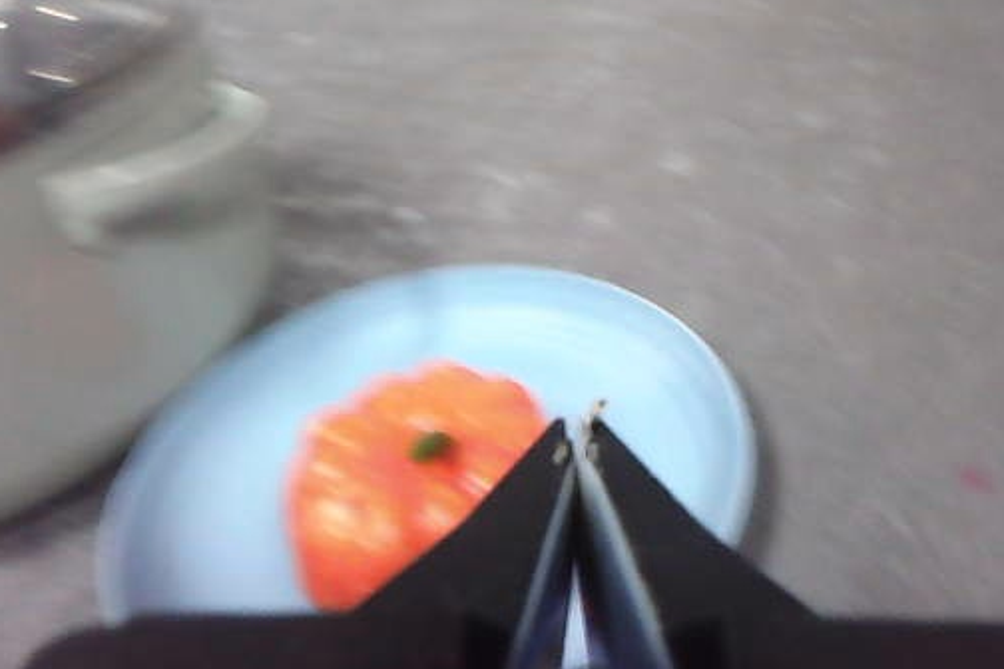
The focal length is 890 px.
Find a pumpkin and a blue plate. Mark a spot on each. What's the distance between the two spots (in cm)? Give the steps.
Pumpkin: at (393, 480), depth ≈ 24.0 cm
Blue plate: at (226, 480), depth ≈ 31.0 cm
Gap in the image plane ≈ 7.4 cm
Depth gap = 31.0 - 24.0 = 7.0 cm
Straight-line distance = √(gap in the image plane² + depth gap²) = √(7.4² + 7.0²) = 10.2 cm
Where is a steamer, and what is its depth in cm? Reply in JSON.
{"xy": [64, 233], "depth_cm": 26.8}
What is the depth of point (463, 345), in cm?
36.3
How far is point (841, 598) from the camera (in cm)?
26.3
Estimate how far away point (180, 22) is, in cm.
31.5
